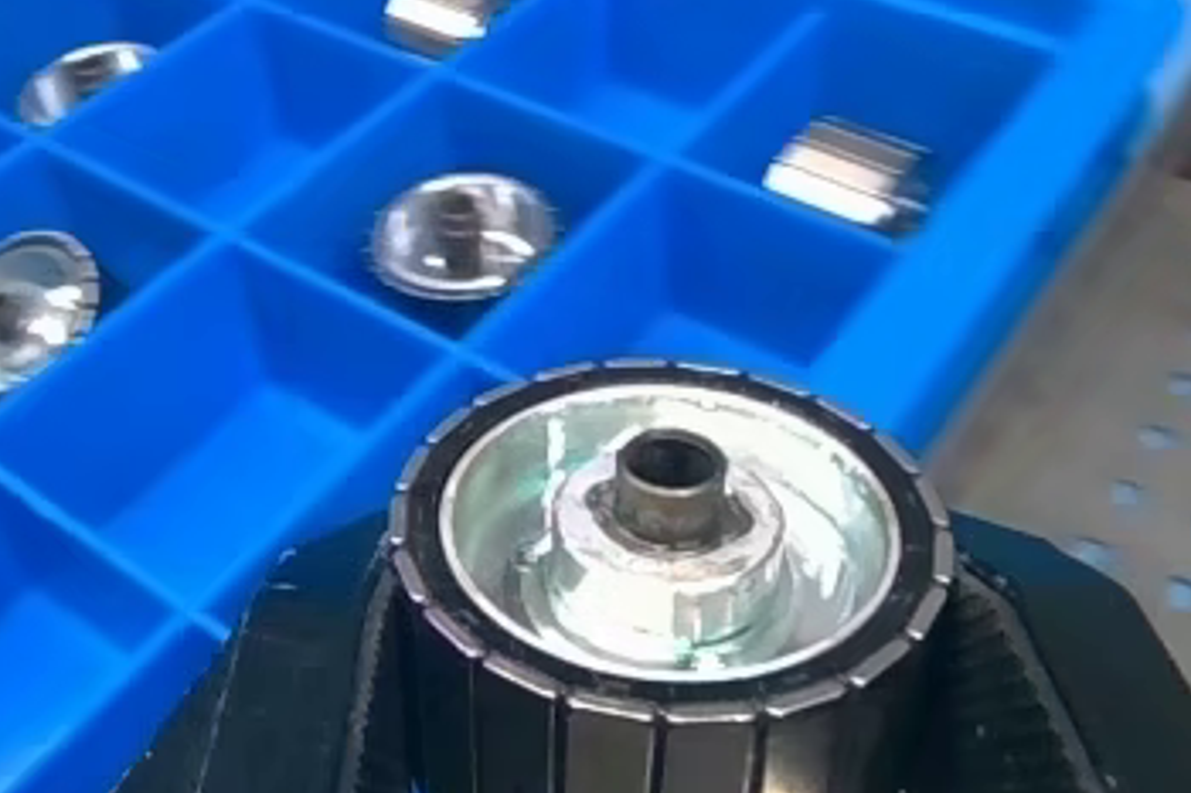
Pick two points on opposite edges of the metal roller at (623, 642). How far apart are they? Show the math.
Physical size ~ 3.0 cm
Edge pixels: (404, 610), (912, 686)
Size in the image = sqrt((912 - 404)**2 + (686 - 610)**2) = 514 px
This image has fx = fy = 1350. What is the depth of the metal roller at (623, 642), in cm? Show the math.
Distance from the camera = focal length * physical size / size in the image = 1350 * 3.0 / 514 = 7.9 cm
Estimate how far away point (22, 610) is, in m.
0.24
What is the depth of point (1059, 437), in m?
0.26
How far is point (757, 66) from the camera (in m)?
0.27
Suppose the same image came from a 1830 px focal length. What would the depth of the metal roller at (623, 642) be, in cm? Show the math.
Distance from the camera = focal length * physical size / size in the image = 1830 * 3.0 / 514 = 10.7 cm
